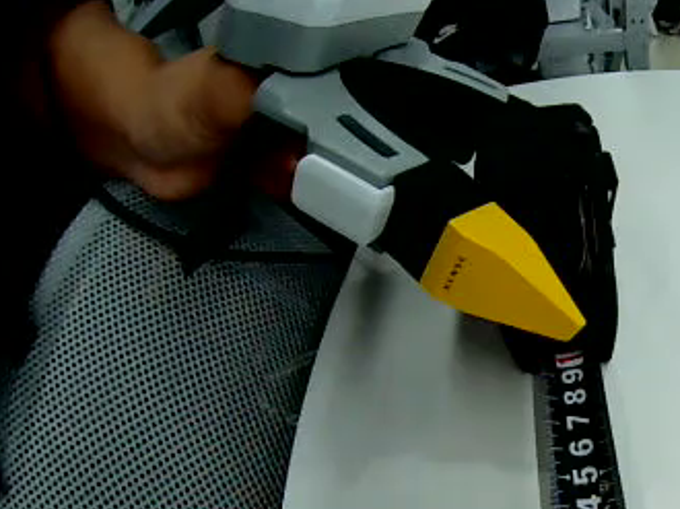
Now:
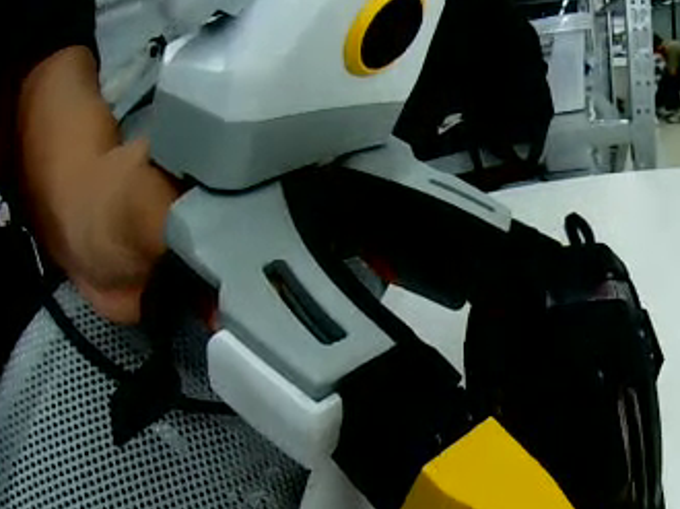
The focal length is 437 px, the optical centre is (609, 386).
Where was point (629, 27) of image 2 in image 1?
out of view
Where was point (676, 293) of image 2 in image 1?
[654, 168]
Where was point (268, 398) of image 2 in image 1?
[341, 192]
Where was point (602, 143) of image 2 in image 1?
[597, 50]
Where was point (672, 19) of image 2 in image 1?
out of view
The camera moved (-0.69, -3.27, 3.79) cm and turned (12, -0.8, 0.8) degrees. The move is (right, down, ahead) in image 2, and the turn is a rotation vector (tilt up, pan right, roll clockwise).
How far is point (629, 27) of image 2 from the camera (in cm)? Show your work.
Match in image 1: out of view, so can't triangulate
Depth ≈ 62.0 cm
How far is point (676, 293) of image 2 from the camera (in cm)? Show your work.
Match in image 1: (654, 168)
Lens distortion: too large to triangulate
Depth ≈ 24.5 cm
